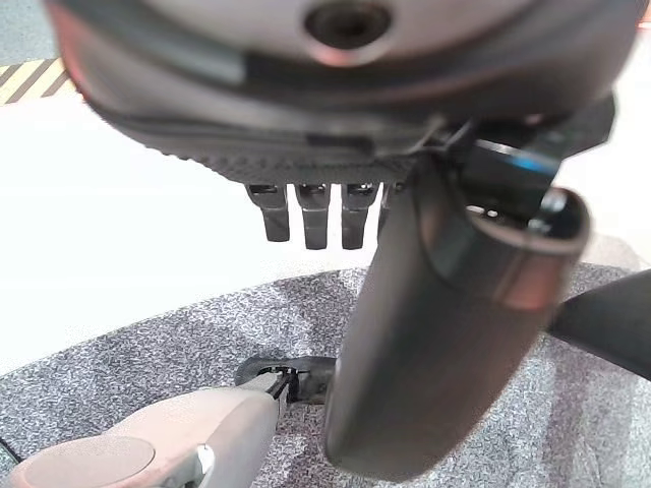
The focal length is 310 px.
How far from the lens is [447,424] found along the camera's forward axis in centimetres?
6.3

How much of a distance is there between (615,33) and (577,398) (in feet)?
2.10

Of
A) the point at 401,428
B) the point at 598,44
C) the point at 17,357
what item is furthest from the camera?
the point at 17,357

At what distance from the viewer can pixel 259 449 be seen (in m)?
0.27

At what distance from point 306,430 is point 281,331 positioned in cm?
15.0

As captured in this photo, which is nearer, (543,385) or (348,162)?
(348,162)

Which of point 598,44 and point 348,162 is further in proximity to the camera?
point 348,162

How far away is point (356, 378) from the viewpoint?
0.07 meters

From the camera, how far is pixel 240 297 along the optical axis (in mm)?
477

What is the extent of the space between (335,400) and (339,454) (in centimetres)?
1.6

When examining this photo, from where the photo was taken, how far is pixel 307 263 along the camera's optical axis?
1.637 ft

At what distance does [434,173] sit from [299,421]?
1.597 feet

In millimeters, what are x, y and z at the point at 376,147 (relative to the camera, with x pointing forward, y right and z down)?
(60, 7, -21)

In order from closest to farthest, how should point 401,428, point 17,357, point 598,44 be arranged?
point 598,44 < point 401,428 < point 17,357

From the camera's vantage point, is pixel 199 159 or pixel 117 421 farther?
pixel 117 421

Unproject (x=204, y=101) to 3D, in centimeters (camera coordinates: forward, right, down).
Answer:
(5.0, -2.2, -2.5)

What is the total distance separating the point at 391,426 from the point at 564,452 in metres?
0.62

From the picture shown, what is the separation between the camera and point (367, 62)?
0.05 meters

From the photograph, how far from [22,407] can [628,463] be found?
93.7 cm

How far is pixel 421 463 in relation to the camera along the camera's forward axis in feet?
0.24

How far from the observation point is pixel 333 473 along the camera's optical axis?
0.45m

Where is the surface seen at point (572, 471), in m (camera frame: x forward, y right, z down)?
(0.489, 0.372, 0.346)

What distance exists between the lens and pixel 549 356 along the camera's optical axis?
0.51 m
